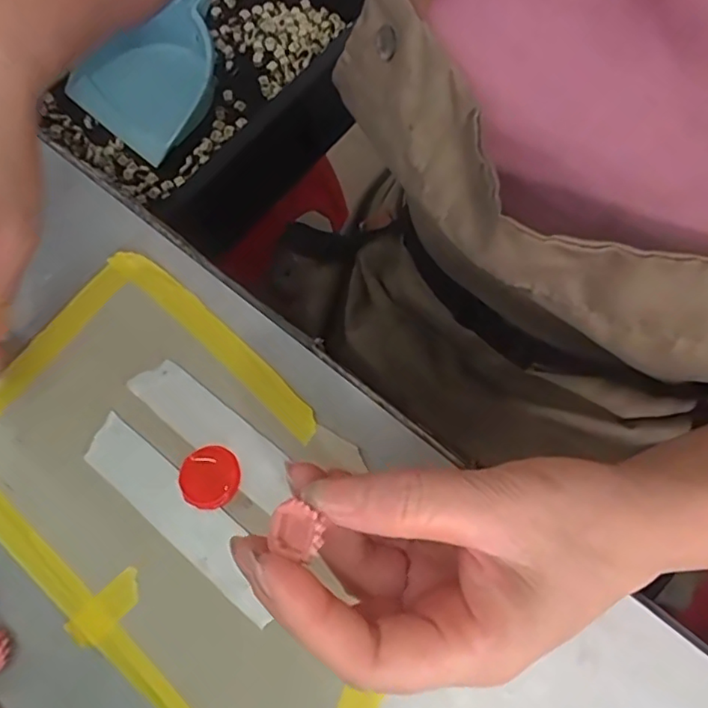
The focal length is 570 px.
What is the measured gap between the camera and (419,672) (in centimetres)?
16.6

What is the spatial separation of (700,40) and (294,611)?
0.22m

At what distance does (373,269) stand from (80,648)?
0.968ft

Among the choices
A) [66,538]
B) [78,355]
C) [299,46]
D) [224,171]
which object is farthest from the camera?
[299,46]

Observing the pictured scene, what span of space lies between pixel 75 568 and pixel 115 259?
152mm

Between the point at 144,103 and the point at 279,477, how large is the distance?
1.882ft

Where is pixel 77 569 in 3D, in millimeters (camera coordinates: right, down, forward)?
(-119, 93, 247)

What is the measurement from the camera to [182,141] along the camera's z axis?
2.344 ft

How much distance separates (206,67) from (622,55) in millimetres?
607

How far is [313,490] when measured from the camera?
0.612 feet

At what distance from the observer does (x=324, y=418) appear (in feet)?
0.87

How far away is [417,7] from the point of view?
0.22 metres

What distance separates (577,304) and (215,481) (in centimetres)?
17.1

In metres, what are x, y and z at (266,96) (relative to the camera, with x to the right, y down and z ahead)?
(-0.115, -0.338, 0.751)

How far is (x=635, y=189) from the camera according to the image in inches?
8.51

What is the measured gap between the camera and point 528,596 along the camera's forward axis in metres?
0.17

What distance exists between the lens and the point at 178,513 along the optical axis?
0.829 ft

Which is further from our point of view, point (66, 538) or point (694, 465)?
point (66, 538)

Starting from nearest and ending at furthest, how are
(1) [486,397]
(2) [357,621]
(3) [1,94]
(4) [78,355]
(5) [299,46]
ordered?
(2) [357,621]
(3) [1,94]
(4) [78,355]
(1) [486,397]
(5) [299,46]

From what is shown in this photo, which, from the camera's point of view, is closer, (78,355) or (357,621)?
(357,621)

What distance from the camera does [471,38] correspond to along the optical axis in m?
0.22

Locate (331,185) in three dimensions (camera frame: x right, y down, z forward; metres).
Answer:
(-0.035, -0.258, 0.881)

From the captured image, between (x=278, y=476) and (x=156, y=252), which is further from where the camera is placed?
(x=156, y=252)
